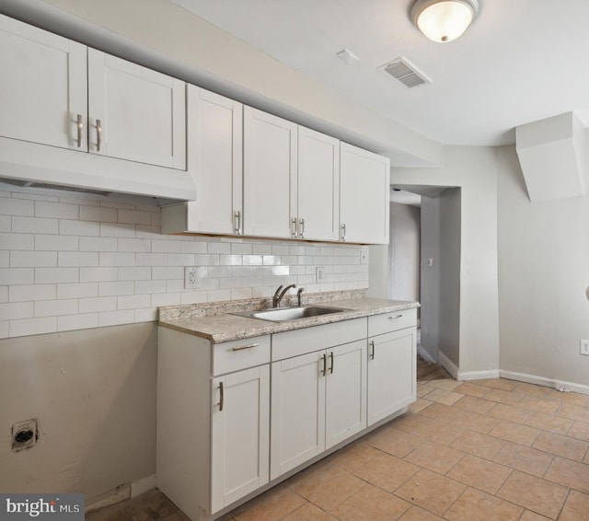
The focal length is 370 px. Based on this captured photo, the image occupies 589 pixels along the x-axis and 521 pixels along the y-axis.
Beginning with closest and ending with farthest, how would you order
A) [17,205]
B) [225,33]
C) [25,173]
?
1. [25,173]
2. [17,205]
3. [225,33]

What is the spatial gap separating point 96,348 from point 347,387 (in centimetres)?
155

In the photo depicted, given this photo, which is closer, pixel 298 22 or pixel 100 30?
pixel 100 30

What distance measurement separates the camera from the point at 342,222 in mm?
2961

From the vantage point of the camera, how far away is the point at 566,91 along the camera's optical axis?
2.80m

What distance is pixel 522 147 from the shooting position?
353 centimetres

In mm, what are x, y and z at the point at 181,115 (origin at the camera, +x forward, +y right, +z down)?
(1967, -592, -761)

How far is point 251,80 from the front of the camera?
2.21m

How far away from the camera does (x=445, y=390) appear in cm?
374

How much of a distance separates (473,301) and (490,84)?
2.28 meters

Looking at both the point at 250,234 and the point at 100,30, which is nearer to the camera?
the point at 100,30

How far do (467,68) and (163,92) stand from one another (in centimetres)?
193

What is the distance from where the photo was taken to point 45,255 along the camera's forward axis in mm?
1819

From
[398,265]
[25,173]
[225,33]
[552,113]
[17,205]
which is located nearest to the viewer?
[25,173]

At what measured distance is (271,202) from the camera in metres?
2.43

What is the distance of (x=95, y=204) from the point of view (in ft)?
6.48

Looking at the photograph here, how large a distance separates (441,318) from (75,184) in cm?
427

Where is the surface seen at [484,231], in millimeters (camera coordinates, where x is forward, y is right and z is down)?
(4102, 2081, -317)

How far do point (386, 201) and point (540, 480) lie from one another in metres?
2.27

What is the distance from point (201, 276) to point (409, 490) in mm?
1758

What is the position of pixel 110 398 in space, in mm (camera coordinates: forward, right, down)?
(2039, -1000, 749)

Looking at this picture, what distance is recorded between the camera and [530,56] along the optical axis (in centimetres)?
232
